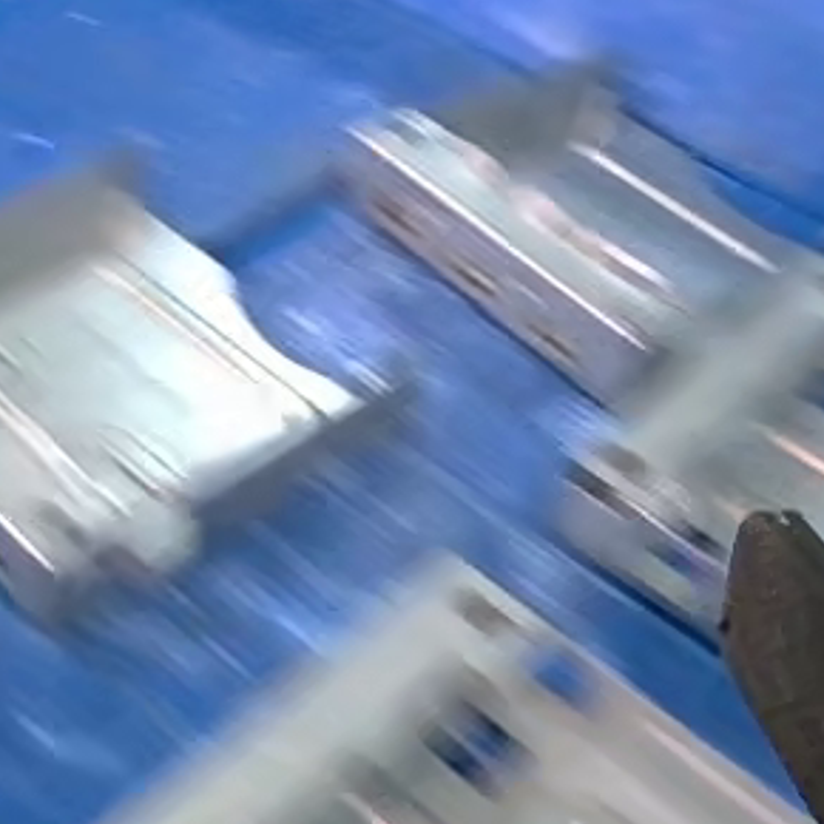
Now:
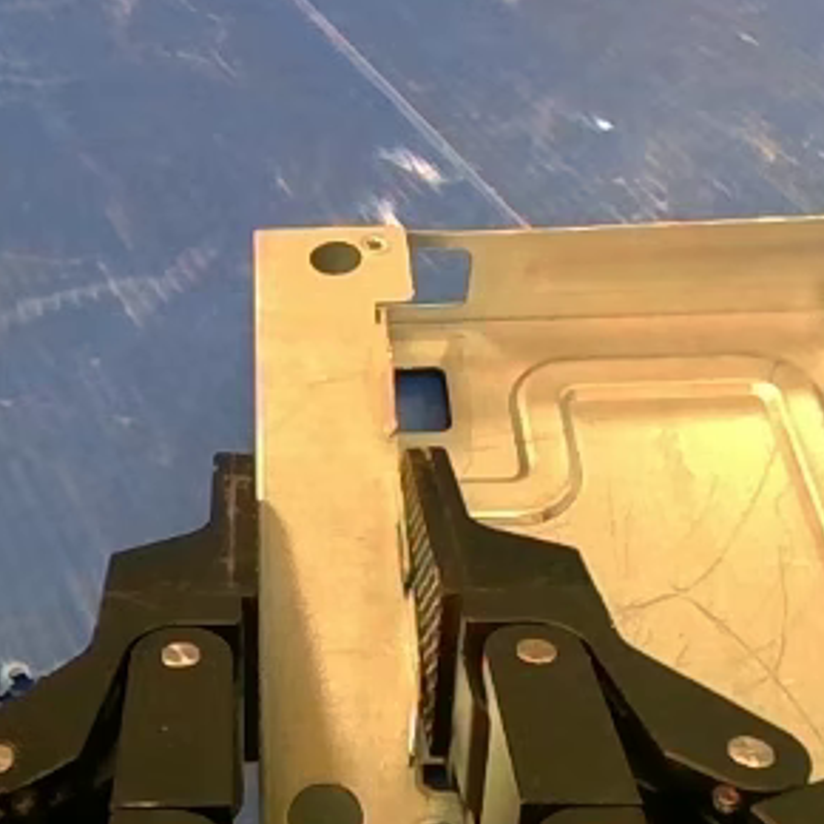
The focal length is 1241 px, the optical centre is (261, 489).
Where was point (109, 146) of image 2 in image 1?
out of view
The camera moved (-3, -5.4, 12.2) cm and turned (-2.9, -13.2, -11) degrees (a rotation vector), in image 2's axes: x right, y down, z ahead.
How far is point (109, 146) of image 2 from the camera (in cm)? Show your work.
Match in image 1: out of view, so can't triangulate
Depth: about 25.8 cm
